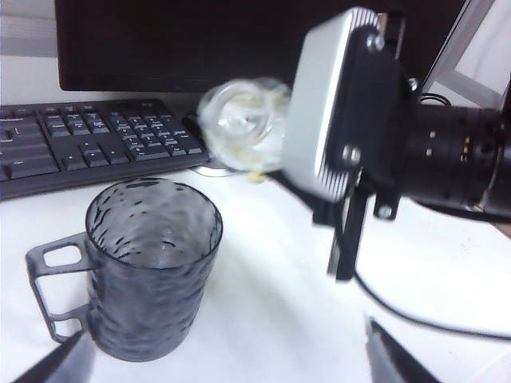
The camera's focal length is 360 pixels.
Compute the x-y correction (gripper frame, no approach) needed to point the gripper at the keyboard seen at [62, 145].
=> 183 millimetres to the left, then 50 millimetres down
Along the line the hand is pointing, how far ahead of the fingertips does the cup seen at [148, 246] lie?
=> 110 millimetres
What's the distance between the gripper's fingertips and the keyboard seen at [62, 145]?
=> 321 millimetres
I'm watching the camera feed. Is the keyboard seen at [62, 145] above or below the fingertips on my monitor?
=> above
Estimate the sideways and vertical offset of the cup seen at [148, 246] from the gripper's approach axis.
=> 61 millimetres to the left, then 56 millimetres down
